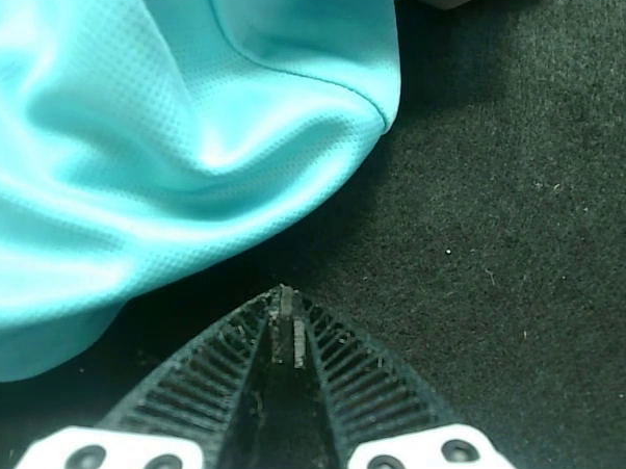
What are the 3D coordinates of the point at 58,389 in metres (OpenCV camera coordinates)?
(-0.076, 0.046, 0.142)

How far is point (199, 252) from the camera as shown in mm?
104

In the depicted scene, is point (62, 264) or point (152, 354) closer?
point (62, 264)

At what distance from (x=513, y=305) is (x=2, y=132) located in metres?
0.15

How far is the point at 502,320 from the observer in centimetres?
14.9

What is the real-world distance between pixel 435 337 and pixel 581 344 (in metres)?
0.04

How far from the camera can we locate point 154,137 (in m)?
0.10

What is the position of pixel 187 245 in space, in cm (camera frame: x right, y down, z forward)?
(-2.8, 0.3, 10.4)

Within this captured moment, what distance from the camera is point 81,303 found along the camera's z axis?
10.0 centimetres

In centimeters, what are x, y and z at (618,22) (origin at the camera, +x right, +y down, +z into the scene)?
(10.5, -7.3, 16.4)

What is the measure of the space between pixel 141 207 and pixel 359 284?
0.07 metres

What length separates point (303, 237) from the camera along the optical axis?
0.494 feet

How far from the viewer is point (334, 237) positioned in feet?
0.49

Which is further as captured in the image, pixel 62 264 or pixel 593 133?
pixel 593 133

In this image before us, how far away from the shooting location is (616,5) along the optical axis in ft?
0.54

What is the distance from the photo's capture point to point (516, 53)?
16.1 cm

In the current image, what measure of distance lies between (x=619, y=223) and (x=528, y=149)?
0.121 ft

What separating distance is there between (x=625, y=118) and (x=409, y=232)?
0.08 meters

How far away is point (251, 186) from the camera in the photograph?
0.378 feet

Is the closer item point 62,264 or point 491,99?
point 62,264

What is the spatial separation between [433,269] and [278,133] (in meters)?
0.07
